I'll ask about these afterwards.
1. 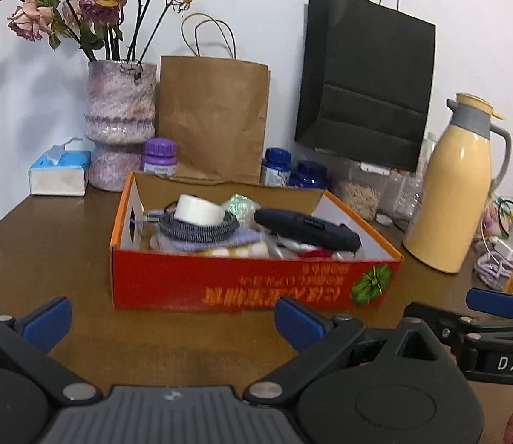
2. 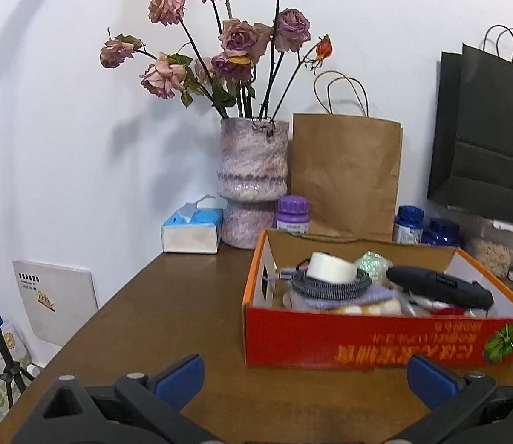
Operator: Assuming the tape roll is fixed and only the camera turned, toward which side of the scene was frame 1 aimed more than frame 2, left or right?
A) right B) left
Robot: A
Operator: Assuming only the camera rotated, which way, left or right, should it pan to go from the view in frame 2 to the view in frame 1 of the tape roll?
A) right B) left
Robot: A
